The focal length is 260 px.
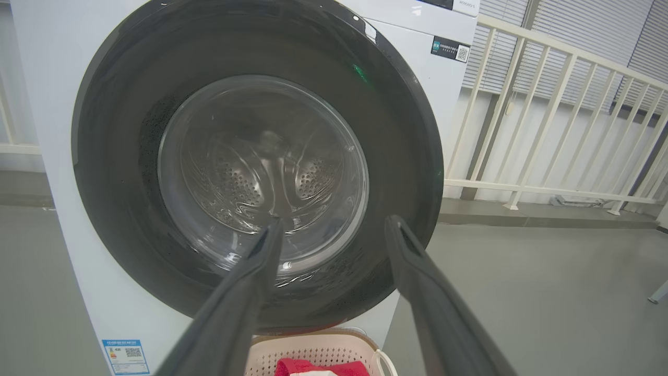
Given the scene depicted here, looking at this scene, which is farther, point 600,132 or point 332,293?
point 600,132

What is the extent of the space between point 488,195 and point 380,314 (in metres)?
1.75

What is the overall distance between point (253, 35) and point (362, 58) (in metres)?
0.13

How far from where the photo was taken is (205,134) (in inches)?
15.57

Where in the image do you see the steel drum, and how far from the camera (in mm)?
(250, 183), 459 mm

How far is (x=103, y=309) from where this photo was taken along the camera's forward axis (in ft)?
1.47

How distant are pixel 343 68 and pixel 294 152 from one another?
17.1 cm

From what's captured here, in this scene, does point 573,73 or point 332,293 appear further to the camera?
point 573,73

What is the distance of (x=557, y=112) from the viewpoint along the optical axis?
5.276ft

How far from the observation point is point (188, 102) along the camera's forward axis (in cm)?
34.6

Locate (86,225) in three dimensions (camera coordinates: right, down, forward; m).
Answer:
(-0.393, 0.034, 0.384)

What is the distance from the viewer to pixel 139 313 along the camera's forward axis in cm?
46.4

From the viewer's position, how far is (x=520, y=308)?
37.37 inches

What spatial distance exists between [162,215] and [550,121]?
2.09 m

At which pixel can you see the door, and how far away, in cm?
[120, 157], 33.6 cm

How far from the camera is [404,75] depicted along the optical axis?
30.2 cm

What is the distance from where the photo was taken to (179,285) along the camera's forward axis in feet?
1.34

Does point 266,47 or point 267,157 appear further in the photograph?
point 267,157

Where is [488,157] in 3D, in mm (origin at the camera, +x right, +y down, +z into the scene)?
(1094, -327, 1792)
